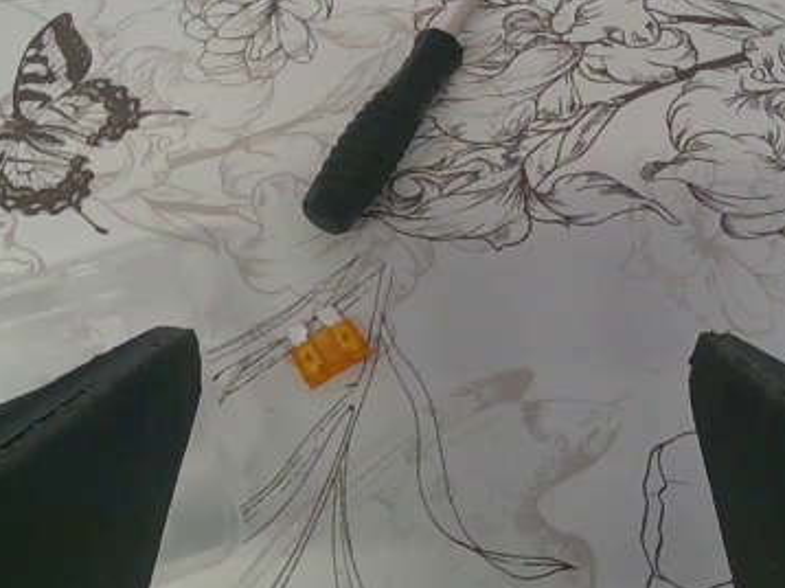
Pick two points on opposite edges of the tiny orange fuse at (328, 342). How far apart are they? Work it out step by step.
Actual size ≈ 1.9 cm
Opposite edges: (294, 362), (357, 327)
Apparent size = √((357 − 294)² + (362 − 327)²) = 72 px
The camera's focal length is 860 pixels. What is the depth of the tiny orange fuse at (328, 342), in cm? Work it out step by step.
Depth = focal length × actual size ÷ apparent size = 860 × 1.9 ÷ 72 = 22.7 cm
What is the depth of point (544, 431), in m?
0.22
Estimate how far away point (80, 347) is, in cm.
22.8
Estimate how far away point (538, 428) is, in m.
0.22
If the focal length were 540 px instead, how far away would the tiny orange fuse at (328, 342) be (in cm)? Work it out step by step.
Depth = focal length × actual size ÷ apparent size = 540 × 1.9 ÷ 72 = 14.2 cm
